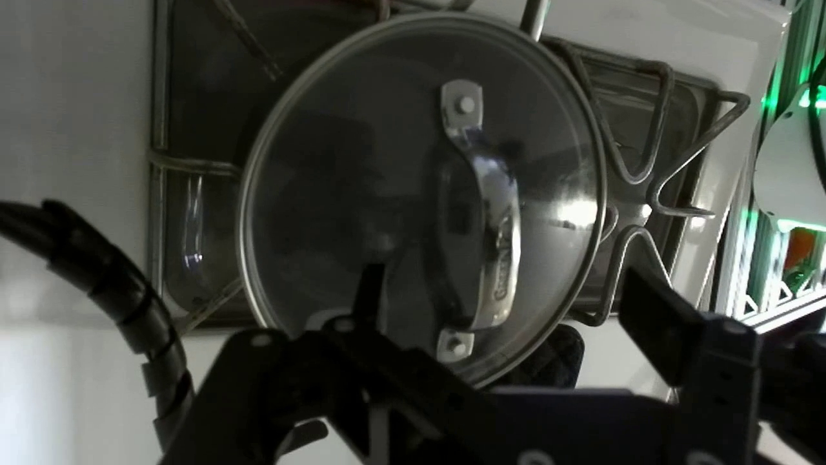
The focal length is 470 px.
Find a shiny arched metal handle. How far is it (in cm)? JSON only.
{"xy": [500, 250], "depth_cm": 17.0}
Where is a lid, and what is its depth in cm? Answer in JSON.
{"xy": [359, 191], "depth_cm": 18.2}
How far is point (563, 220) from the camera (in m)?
0.228
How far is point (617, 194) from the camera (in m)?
0.384
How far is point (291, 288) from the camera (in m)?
0.183
